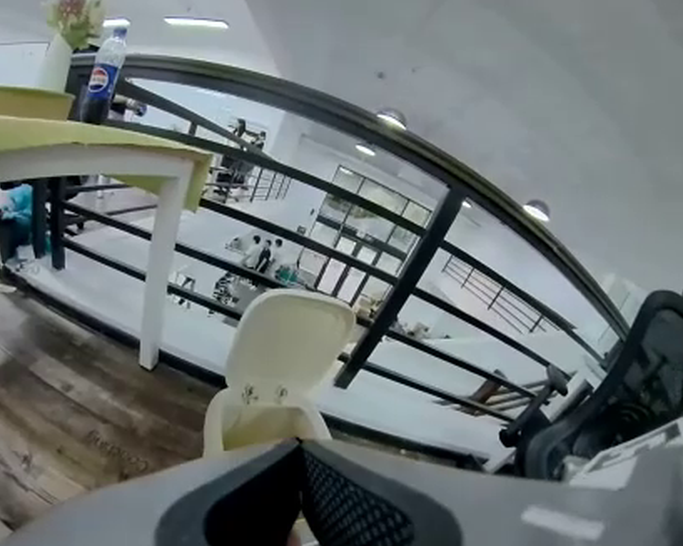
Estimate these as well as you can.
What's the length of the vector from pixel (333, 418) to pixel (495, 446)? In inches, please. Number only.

38.3

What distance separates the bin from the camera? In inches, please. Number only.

18.0

